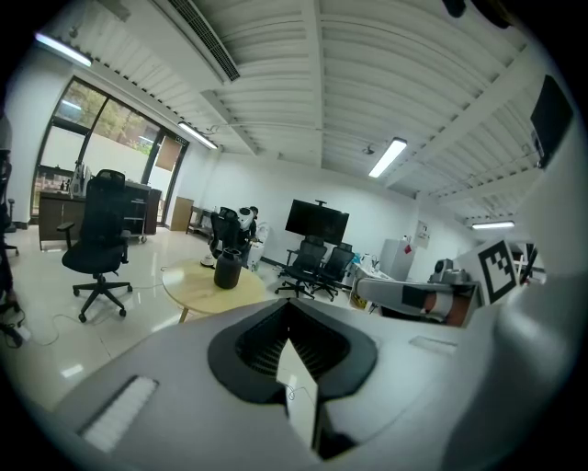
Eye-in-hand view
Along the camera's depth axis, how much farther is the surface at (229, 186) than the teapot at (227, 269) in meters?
3.07 meters
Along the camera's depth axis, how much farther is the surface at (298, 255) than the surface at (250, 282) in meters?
1.75 meters
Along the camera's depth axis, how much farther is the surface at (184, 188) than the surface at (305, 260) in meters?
0.78 meters
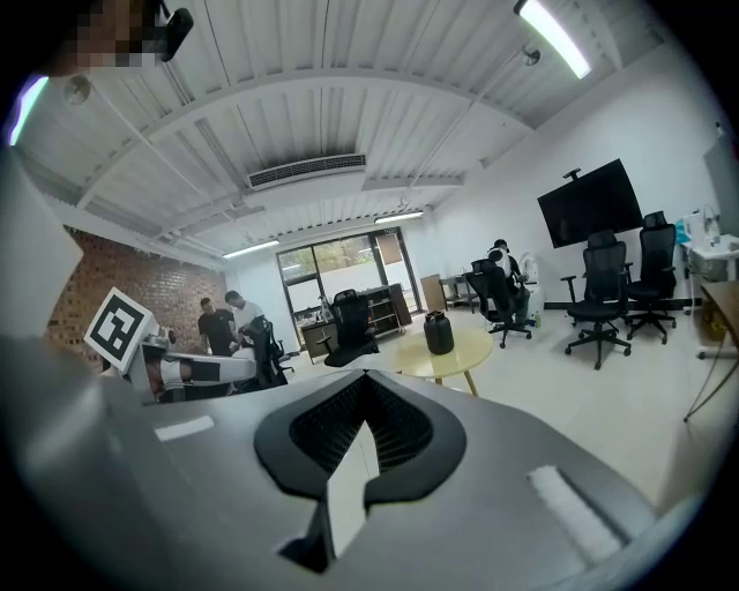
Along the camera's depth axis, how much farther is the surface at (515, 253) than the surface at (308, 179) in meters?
0.66 meters
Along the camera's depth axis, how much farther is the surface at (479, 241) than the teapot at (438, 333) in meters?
2.50 meters
